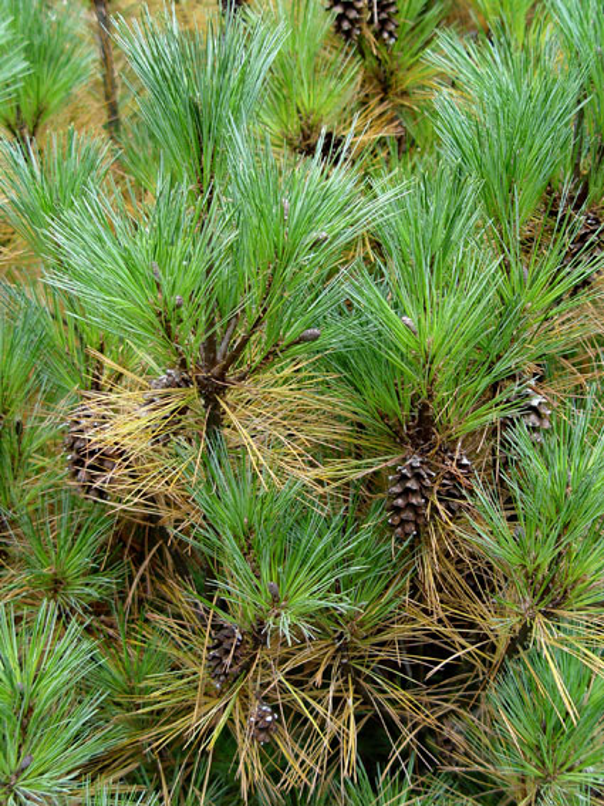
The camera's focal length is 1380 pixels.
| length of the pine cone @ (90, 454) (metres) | 0.10 |
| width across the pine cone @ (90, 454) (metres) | 0.05 |
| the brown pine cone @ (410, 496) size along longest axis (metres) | 0.08 |
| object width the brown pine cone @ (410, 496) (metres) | 0.04 |
